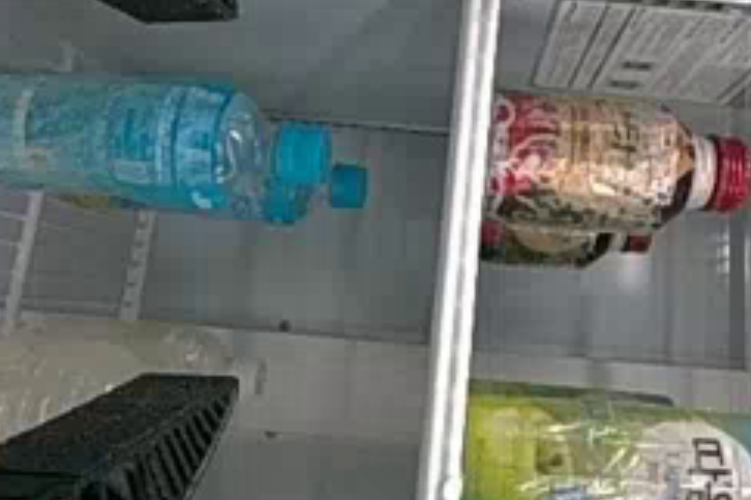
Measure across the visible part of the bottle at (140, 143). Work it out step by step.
Physical size: about 6.2 cm
Endpoints: (133, 204), (149, 81)
Size in pixels = sqrt((149 - 133)^2 + (204 - 81)^2) = 124 px
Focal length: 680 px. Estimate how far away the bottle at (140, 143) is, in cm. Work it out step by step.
Distance from the camera = focal length * physical size / size in pixels = 680 * 6.2 / 124 = 34.0 cm
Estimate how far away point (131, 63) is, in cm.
49.6
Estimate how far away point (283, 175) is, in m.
0.337
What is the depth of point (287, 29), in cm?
41.7
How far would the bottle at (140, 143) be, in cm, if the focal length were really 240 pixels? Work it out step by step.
Distance from the camera = focal length * physical size / size in pixels = 240 * 6.2 / 124 = 12.0 cm
